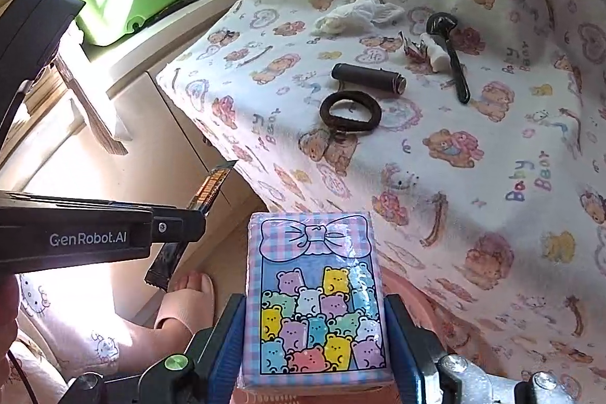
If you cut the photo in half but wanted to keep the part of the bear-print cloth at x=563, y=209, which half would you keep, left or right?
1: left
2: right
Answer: 2
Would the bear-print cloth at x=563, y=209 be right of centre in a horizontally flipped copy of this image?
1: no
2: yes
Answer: 1
